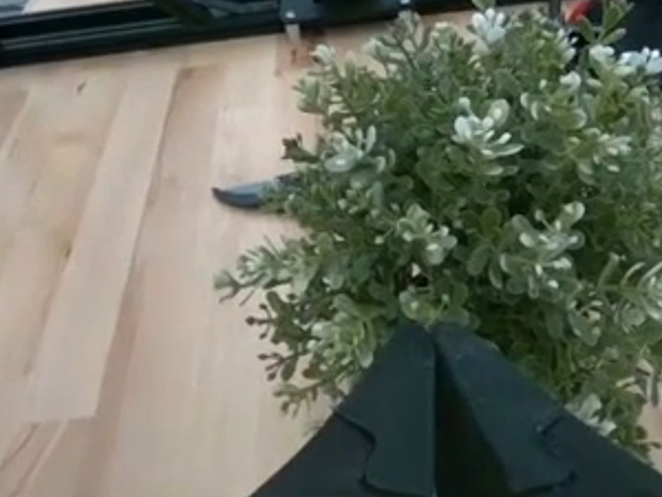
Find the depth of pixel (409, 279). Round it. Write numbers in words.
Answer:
Twenty-three centimetres
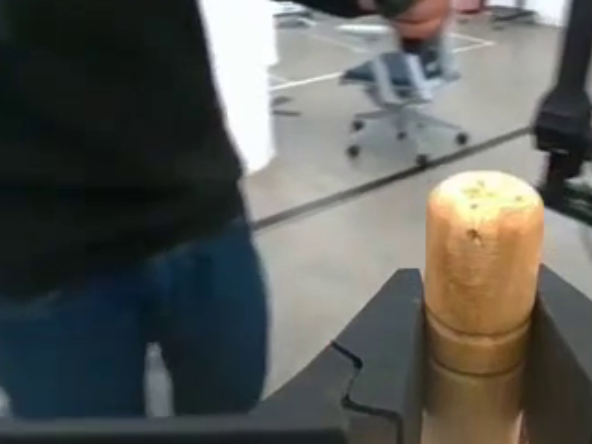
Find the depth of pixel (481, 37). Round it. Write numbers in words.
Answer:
Five hundred thirty-five centimetres
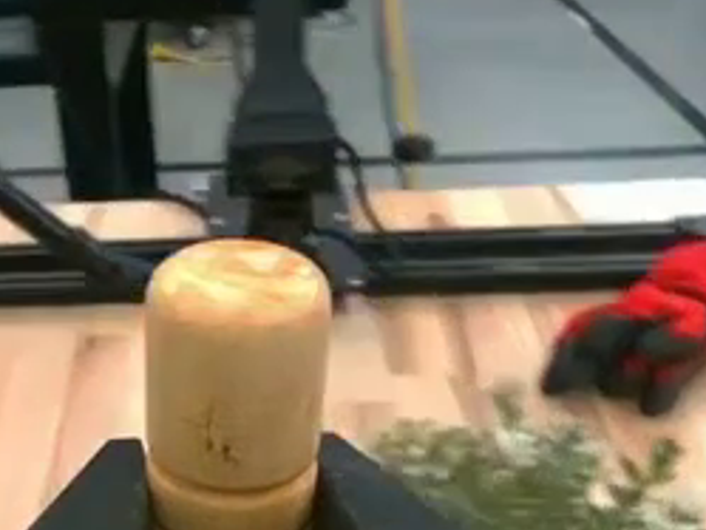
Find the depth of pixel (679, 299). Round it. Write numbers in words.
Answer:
Sixty-seven centimetres
